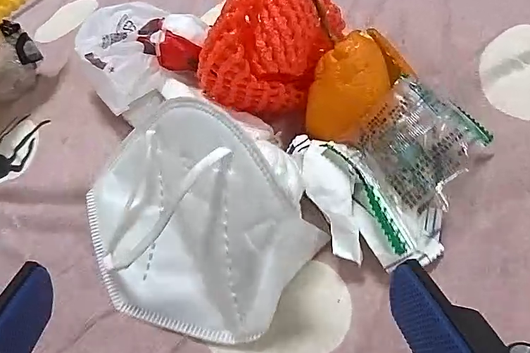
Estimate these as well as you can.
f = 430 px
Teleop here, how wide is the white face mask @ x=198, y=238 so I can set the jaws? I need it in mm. 83
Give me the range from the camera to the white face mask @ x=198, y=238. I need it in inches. 5.9
